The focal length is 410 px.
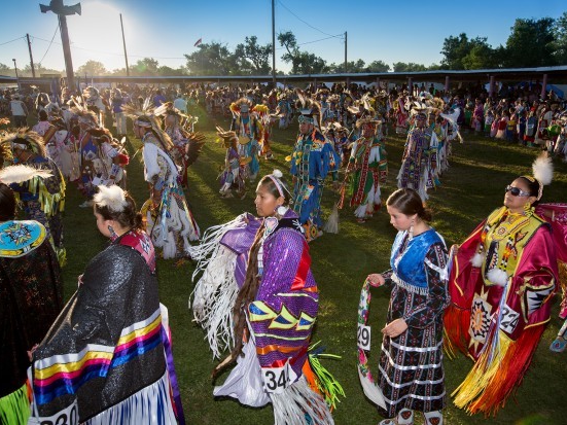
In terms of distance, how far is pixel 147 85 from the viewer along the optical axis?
3794 centimetres

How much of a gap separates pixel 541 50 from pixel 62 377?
66.6m

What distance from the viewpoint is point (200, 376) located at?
3894 millimetres

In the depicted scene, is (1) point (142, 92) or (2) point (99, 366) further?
(1) point (142, 92)

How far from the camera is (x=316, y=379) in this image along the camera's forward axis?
3.04 metres

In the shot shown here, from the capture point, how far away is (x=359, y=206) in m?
8.11

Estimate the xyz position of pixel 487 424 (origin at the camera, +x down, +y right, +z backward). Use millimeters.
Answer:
(1728, 1661, -3323)

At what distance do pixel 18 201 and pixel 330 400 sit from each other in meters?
4.18

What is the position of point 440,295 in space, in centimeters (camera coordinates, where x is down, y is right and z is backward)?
(54, 102, -266)

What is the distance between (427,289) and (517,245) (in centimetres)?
117

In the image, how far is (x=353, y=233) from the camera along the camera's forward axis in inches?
295

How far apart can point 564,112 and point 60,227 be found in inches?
650

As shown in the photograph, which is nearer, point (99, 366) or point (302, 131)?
point (99, 366)

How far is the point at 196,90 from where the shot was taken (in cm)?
3039

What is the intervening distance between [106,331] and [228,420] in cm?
167

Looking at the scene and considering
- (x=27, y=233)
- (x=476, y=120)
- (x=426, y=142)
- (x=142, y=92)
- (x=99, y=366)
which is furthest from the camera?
(x=142, y=92)

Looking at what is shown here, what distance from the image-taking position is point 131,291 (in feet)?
7.45

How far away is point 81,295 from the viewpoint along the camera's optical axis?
221 centimetres

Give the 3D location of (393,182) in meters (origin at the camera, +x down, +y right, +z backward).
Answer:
(-0.79, 2.93, -10.90)

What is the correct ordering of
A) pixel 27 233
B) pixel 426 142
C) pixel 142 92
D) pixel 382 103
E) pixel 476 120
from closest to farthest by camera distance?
pixel 27 233
pixel 426 142
pixel 382 103
pixel 476 120
pixel 142 92

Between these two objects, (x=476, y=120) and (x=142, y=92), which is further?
(x=142, y=92)

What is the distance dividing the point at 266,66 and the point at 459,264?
81.7m

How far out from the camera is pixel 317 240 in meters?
7.13
